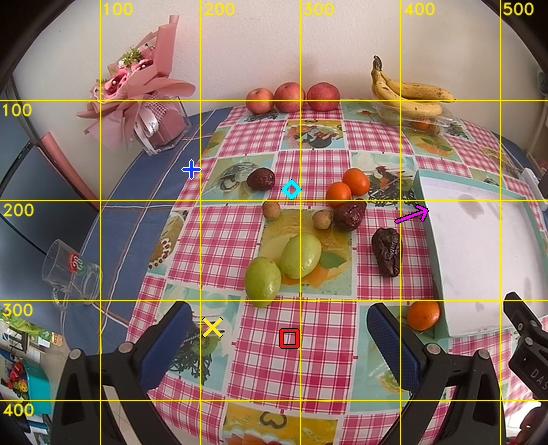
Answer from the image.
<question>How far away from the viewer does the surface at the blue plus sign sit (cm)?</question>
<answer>~37.9cm</answer>
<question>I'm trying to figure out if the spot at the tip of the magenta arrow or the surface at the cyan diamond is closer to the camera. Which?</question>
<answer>The spot at the tip of the magenta arrow</answer>
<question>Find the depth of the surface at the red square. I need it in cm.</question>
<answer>~20.0cm</answer>
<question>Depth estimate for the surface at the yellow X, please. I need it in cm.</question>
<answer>~21.9cm</answer>
